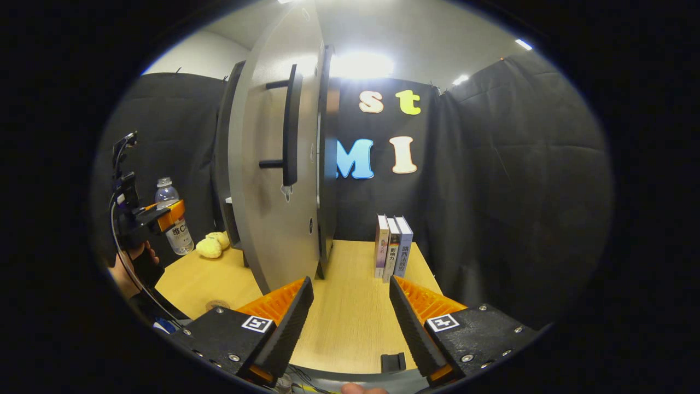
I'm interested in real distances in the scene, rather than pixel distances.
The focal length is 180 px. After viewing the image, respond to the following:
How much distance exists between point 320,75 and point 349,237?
3.119ft

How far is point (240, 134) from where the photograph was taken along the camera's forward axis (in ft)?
0.367

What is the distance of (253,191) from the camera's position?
0.475 feet

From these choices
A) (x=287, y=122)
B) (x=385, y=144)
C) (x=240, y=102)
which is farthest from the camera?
(x=385, y=144)

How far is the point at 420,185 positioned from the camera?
1.002m

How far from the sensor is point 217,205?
0.809 meters

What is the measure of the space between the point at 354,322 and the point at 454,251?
0.678 m

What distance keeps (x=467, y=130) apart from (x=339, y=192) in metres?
0.875

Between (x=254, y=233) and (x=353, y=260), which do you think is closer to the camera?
(x=254, y=233)

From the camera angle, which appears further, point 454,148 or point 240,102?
point 454,148

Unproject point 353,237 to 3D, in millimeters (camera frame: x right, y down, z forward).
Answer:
(13, 249, 1047)

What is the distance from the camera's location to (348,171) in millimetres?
1037

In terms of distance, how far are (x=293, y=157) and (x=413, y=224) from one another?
0.988 meters

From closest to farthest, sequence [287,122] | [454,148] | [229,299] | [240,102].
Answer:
1. [240,102]
2. [287,122]
3. [229,299]
4. [454,148]

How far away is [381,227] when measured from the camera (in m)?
0.530

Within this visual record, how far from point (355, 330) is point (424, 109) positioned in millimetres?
1391

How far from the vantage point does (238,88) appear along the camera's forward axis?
96mm

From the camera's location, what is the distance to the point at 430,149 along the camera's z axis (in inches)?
39.15

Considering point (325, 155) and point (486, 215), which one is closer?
point (325, 155)

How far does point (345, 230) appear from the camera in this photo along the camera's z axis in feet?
3.438

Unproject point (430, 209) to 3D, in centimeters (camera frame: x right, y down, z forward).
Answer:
(48.1, 5.9, 97.4)

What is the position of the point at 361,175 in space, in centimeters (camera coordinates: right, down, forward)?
(6.5, -17.2, 103.2)

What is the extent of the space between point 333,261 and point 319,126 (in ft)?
1.855
